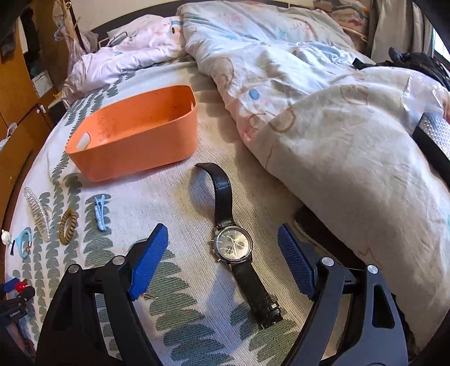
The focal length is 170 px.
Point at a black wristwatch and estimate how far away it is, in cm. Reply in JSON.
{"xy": [232, 243], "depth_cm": 16.4}
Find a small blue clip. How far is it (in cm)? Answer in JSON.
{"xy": [99, 202], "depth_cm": 18.6}
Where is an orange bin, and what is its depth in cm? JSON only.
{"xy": [149, 130], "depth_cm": 17.1}
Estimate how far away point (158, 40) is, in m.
0.615
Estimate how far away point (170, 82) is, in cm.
46.0
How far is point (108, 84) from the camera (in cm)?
55.6
